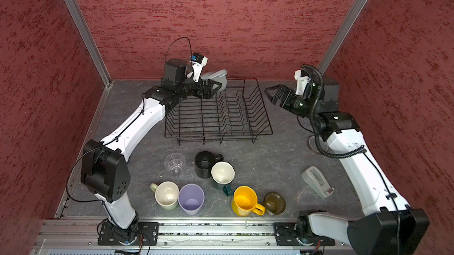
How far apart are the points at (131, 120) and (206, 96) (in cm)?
28.3
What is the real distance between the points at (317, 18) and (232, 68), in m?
0.463
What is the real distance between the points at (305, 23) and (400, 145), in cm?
61.0
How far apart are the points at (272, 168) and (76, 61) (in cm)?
98.3
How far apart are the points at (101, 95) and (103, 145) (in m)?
0.846
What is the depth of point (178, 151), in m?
0.962
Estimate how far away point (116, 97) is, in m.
1.171
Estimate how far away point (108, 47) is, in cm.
110.5
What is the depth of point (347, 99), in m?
1.010
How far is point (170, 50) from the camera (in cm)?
111.5
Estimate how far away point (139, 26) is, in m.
1.007
